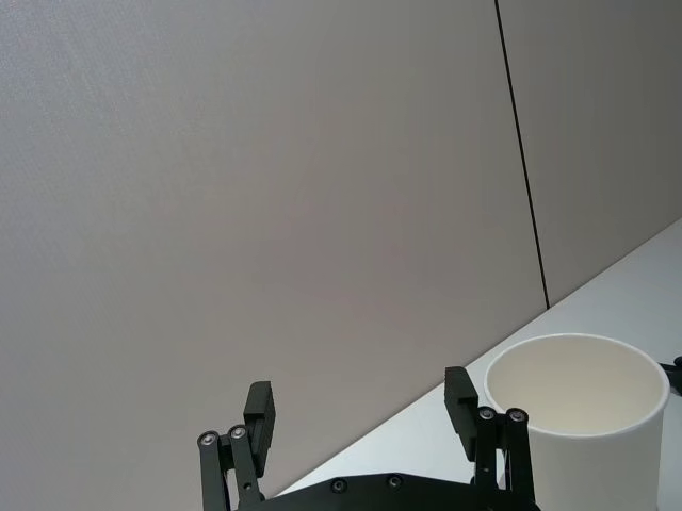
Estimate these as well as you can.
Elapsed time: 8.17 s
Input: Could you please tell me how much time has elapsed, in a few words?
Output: 8.17 seconds
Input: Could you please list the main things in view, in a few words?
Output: White cup-like container, black gripper, white surface, grey panels
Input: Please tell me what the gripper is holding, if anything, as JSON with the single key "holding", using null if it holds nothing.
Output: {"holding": null}
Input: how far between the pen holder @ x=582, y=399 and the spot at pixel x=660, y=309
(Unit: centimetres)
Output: 27.5
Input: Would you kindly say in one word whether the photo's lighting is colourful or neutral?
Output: Neutral
